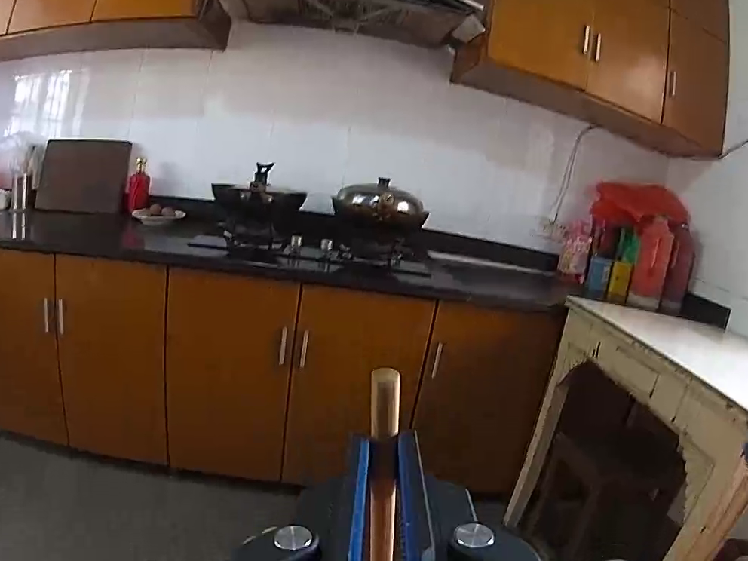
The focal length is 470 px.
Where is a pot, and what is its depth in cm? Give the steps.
Pixel: (379, 205)
Edges: (332, 199), (423, 207)
Size in pixels = √((423 − 332)² + (207 − 199)²) = 91 px
Real size ≈ 29.3 cm
Depth = focal length × real size ÷ size in pixels = 470 × 29.3 ÷ 91 = 151.3 cm
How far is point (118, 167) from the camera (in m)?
1.520
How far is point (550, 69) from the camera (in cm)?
132.0
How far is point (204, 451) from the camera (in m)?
1.380
